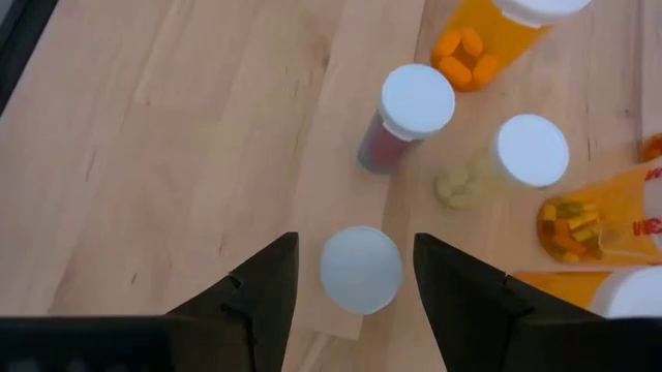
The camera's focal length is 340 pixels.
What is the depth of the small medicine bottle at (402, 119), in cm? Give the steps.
Physical size ≈ 2.2 cm
Edge pixels: (377, 110), (437, 132)
Size in the image = √((437 - 377)² + (132 - 110)²) = 64 px
Depth = focal length · physical size / size in the image = 340 · 2.2 / 64 = 11.7 cm
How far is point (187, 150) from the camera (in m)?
0.165
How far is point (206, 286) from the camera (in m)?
0.153
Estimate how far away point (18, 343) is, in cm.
3.5
